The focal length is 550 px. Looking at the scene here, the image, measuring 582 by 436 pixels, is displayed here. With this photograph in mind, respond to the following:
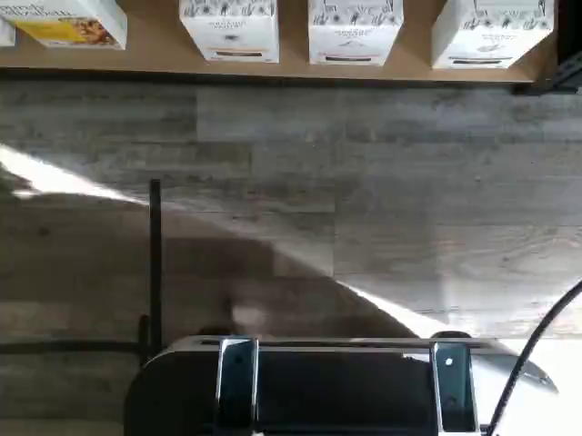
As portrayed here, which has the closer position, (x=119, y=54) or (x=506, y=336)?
(x=119, y=54)

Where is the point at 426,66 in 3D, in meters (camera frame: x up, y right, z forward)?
(0.260, 0.205, 0.887)

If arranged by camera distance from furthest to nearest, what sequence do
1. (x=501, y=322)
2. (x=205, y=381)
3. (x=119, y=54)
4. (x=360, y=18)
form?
(x=501, y=322)
(x=119, y=54)
(x=360, y=18)
(x=205, y=381)

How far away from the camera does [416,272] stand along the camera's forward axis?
955 millimetres

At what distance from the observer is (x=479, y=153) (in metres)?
0.956

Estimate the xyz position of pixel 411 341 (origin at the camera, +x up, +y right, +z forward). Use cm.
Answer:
(-13.5, 13.3, 65.1)

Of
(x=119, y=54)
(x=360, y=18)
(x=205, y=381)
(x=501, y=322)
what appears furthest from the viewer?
(x=501, y=322)

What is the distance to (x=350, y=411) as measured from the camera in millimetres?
606

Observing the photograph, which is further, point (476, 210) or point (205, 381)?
point (476, 210)

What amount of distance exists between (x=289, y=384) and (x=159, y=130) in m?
0.550

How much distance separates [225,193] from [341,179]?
207mm

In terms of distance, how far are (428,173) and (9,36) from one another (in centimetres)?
72.2

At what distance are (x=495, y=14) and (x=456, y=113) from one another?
0.883ft

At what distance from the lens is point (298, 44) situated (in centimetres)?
88.6

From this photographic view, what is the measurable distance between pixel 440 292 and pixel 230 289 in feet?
1.204

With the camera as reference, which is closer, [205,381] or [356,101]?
[205,381]

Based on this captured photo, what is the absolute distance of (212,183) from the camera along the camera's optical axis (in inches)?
38.04

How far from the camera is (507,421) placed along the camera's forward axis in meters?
0.620

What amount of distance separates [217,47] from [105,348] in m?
0.549

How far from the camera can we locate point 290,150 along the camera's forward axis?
96.3 centimetres

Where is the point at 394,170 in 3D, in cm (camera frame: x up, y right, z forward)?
(10.1, 16.7, 95.8)

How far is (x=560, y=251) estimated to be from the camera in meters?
0.953

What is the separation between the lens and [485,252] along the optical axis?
95.4 cm
